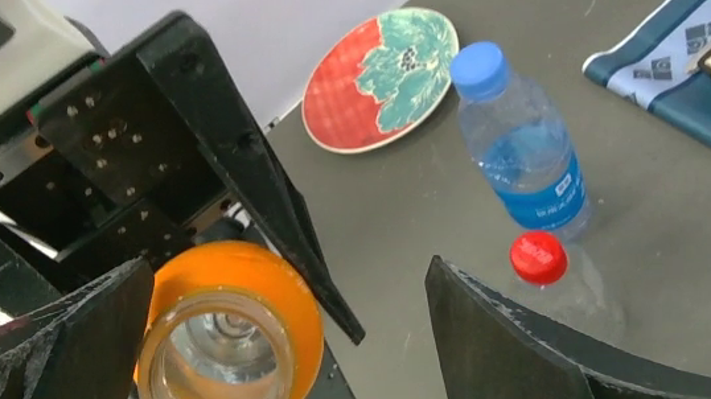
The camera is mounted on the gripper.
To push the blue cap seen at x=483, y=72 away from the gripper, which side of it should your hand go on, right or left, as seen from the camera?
left

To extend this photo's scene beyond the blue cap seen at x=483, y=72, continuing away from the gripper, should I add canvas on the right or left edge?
right

